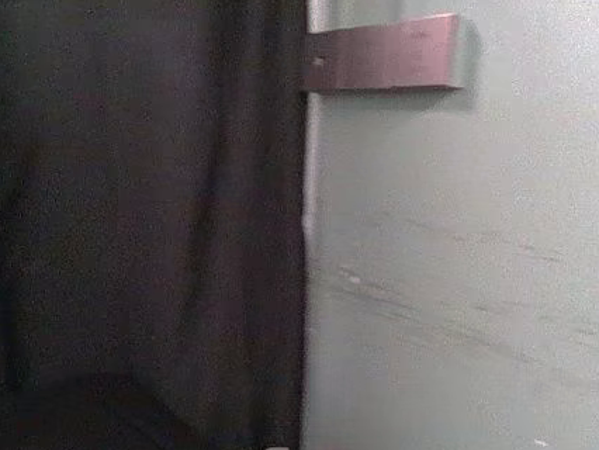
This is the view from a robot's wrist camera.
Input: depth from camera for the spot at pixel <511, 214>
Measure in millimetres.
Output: Close to 714 millimetres.
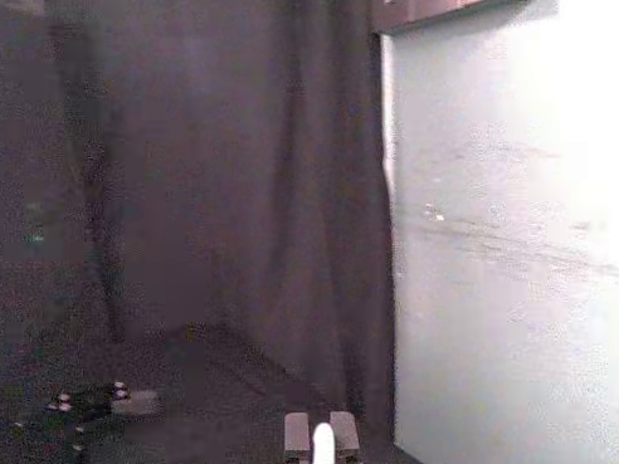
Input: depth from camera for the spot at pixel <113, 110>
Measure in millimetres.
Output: Close to 733 millimetres.
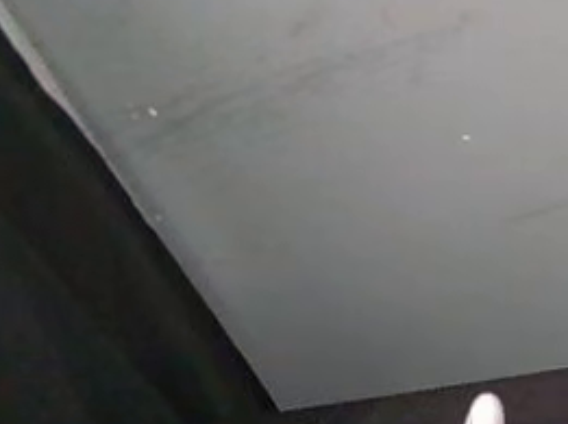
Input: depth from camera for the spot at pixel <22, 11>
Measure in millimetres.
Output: Close to 952 millimetres.
